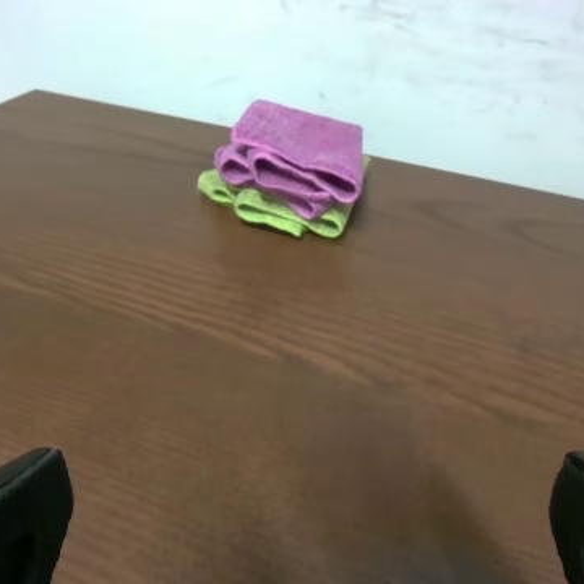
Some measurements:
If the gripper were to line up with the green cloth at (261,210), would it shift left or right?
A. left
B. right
A
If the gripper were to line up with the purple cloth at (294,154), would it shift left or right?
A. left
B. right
A
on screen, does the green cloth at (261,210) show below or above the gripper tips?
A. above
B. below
A
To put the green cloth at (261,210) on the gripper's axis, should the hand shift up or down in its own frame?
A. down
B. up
A
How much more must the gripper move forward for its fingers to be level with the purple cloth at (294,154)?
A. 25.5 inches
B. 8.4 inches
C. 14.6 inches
C
